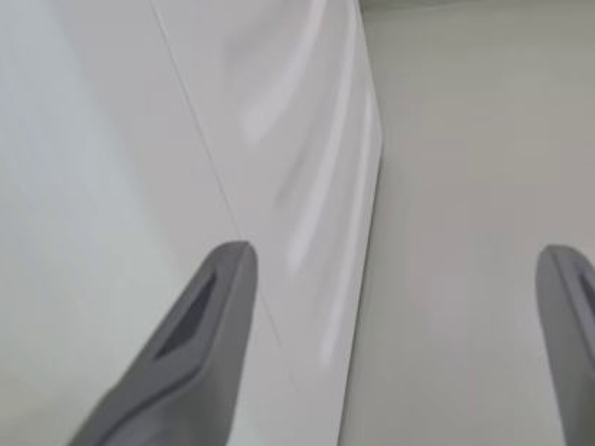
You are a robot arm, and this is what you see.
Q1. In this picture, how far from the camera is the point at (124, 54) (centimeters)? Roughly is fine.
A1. 23 cm

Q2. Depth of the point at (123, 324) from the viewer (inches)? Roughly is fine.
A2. 12 in

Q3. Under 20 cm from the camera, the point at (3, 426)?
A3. no

